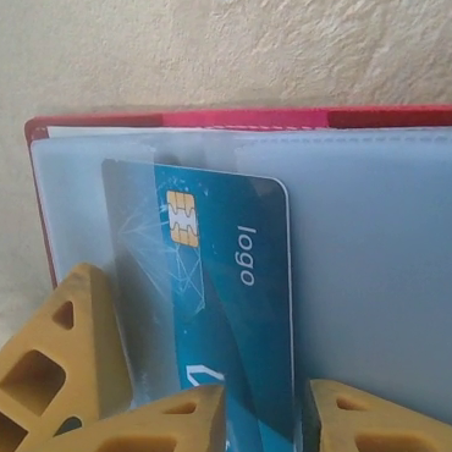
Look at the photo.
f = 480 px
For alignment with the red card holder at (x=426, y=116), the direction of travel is right.
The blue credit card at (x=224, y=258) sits 1.2 inches from the gripper's fingertips.
